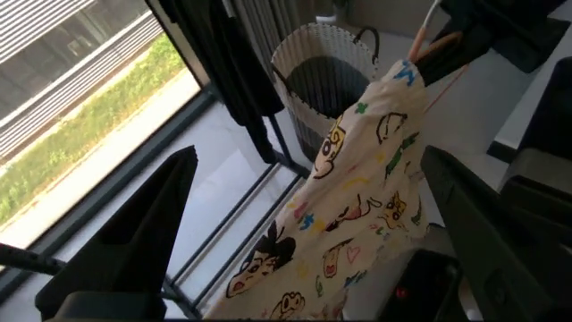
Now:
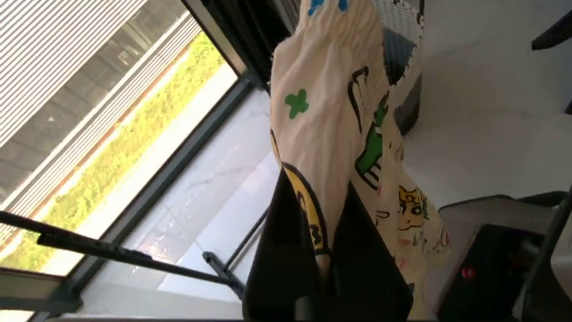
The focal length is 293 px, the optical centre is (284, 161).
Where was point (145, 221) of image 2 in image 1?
[86, 229]
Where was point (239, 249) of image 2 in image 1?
[188, 264]
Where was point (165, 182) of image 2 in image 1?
[113, 188]
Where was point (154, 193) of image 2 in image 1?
[99, 200]
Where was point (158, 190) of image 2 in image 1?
[104, 197]
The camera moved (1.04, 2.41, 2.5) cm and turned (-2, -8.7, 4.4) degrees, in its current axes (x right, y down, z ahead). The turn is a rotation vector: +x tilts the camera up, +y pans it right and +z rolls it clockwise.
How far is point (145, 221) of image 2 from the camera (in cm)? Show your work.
Same point in image 1: (86, 229)
Lens distortion: small
With the camera's turn undone = (86, 229) rotated by (2, 8.7, -4.4) degrees = (151, 225)
Shift in x = 151 - 145 = 6 px, too small to triangulate
Estimated depth ≈ 117.2 cm
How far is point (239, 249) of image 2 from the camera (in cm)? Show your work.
Same point in image 1: (188, 264)
Lens distortion: small
With the camera's turn undone = (188, 264) rotated by (2, 8.7, -4.4) degrees = (243, 254)
Shift in y = 254 - 249 = 5 px, too small to triangulate
Estimated depth ≈ 100.5 cm
